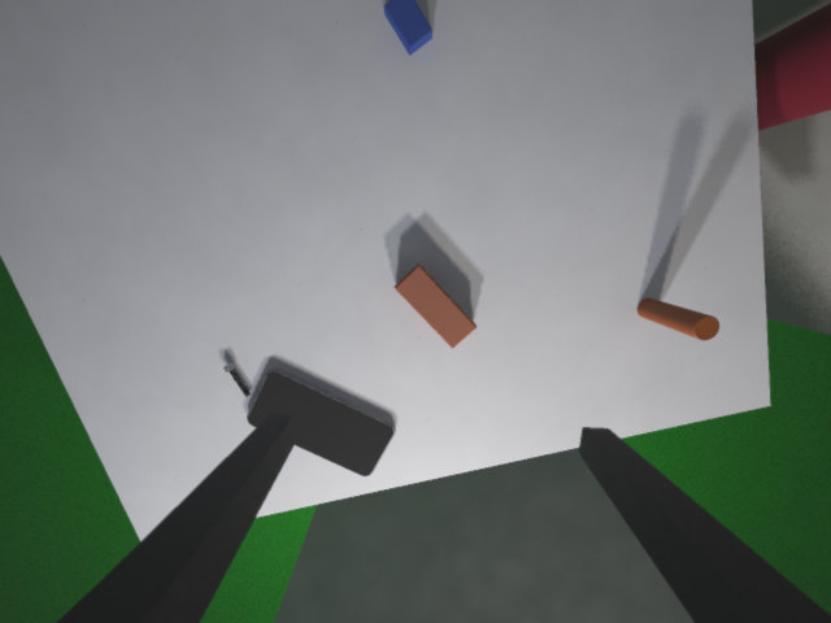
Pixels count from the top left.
In the end effector frame, what up/down move lines me up with the block @ (408, 24)? Roughly is fine.
Up: 22 centimetres

In this picture, the bolt is left of the gripper or right?
Left

Is the cylinder left or right of the gripper, and by how much? Roughly is fine.
Right: 21 centimetres

What's the left-right and up-down distance between where the gripper is pointing and the surface at (244, 123)? Roughly is fine.
Left: 16 centimetres / up: 15 centimetres

Is 60 centimetres more than the distance from the fingertips to the phone? Answer yes or no.
Yes

